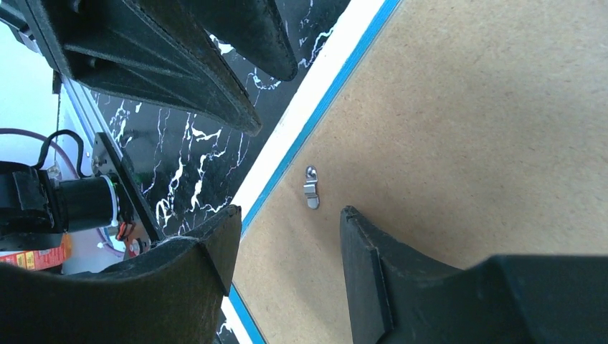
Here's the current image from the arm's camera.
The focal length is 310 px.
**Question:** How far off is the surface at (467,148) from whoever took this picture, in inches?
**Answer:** Roughly 4.5 in

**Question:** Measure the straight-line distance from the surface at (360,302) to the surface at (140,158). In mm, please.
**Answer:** Roughly 321 mm

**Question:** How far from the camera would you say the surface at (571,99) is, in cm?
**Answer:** Roughly 9.7 cm

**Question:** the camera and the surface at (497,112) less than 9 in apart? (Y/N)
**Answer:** Y

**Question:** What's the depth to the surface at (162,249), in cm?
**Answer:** Roughly 8.9 cm

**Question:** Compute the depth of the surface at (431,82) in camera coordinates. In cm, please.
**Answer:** Roughly 12.2 cm

